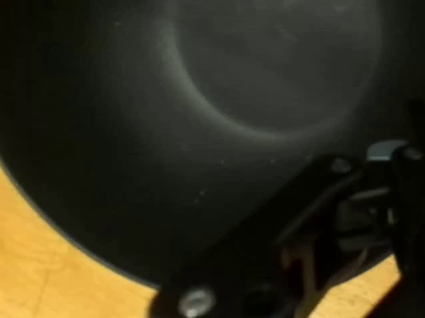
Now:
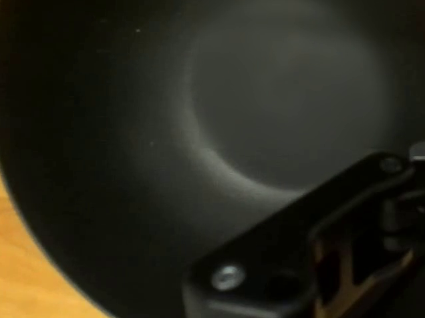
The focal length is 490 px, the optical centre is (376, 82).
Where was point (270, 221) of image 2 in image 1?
on the gripper
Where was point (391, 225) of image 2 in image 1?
on the gripper
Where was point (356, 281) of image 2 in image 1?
on the gripper
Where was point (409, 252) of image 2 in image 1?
on the gripper
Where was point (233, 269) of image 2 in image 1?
on the gripper
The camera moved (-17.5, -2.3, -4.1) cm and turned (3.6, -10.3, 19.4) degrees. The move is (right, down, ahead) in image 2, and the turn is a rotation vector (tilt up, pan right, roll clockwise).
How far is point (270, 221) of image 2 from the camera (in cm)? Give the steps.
In image 1: it moves with the camera, so can't triangulate
Depth ≈ 10.0 cm
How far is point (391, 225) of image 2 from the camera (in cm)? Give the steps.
In image 1: it moves with the camera, so can't triangulate
Depth ≈ 12.2 cm
